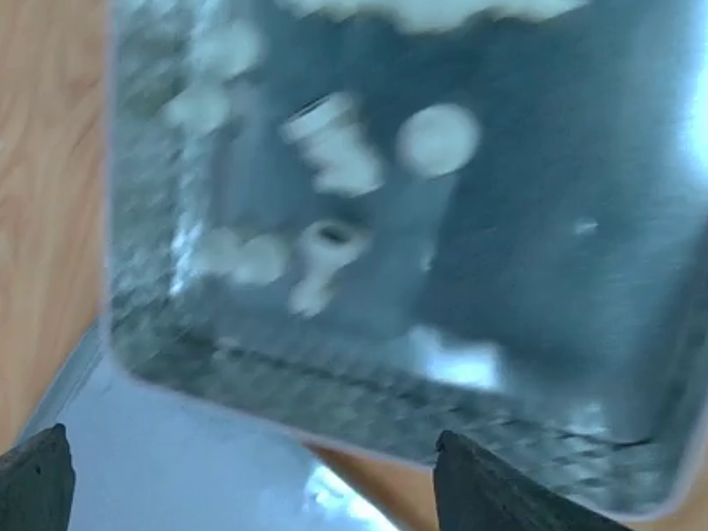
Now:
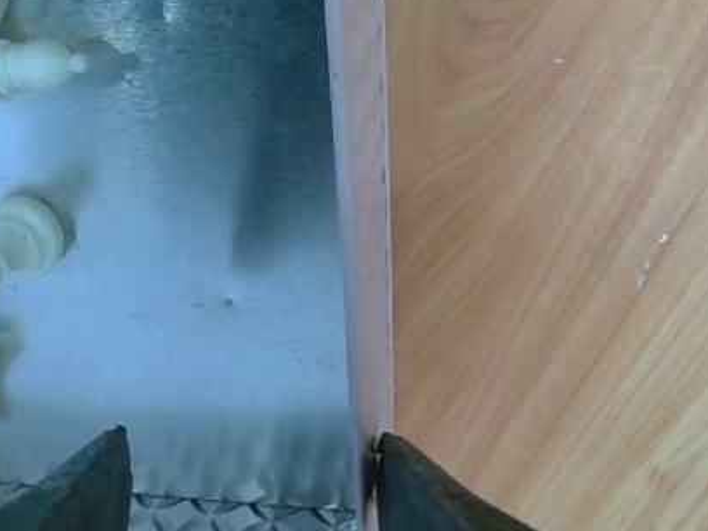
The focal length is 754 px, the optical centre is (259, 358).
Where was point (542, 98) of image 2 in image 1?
out of view
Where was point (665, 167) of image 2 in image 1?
out of view
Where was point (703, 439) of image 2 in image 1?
out of view
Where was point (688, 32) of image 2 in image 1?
out of view
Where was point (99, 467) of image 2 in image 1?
on the gripper
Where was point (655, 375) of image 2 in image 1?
out of view
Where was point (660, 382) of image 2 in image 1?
out of view
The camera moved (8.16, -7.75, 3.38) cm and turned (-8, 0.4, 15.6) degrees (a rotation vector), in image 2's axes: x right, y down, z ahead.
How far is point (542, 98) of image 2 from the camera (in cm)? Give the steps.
Same point in image 1: out of view, so can't triangulate
Estimated depth ≈ 14.2 cm
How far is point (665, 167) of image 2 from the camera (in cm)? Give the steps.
Same point in image 1: out of view, so can't triangulate
Estimated depth ≈ 14.3 cm
